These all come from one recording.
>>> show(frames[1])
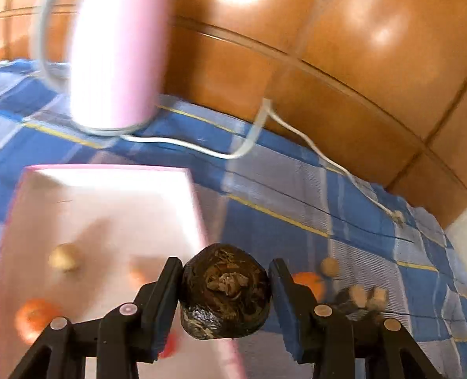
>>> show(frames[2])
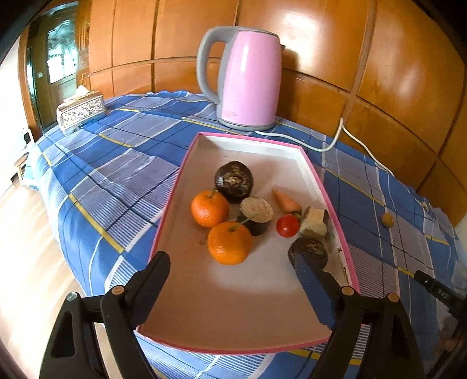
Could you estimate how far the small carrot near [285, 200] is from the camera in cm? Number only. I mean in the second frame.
21.5
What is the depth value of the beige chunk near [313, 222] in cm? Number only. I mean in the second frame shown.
18.0
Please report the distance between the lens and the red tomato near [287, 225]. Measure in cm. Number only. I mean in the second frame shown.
18.2
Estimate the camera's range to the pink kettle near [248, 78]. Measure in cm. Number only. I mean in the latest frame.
29.9
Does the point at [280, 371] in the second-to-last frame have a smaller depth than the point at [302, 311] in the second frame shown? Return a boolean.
false
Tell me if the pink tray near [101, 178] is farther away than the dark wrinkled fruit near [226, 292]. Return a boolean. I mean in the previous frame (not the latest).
true
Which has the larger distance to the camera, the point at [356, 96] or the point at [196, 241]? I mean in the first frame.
point at [356, 96]
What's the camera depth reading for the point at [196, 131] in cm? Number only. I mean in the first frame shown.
38.3
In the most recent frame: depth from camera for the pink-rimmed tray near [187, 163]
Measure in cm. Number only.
23.7
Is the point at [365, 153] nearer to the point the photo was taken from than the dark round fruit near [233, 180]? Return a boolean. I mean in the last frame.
false
